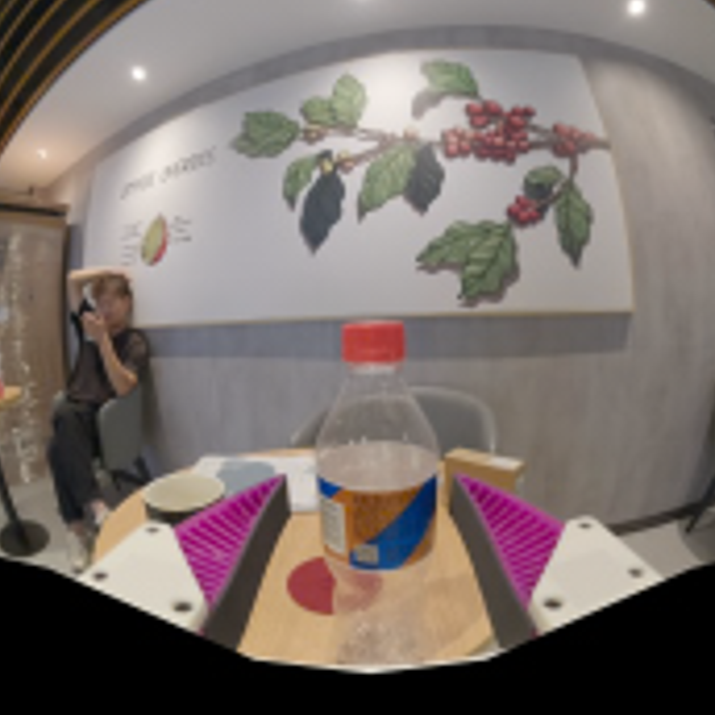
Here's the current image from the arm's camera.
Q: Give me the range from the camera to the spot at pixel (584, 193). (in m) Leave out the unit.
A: 1.102
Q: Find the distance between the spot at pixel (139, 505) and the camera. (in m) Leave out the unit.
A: 0.418
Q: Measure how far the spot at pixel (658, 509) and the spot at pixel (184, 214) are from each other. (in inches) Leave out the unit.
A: 111.3
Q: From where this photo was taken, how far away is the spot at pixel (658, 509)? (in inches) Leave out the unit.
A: 47.1
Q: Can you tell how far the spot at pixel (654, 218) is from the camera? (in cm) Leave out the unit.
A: 105.3
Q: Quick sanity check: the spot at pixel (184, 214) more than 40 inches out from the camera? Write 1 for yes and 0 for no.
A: 1
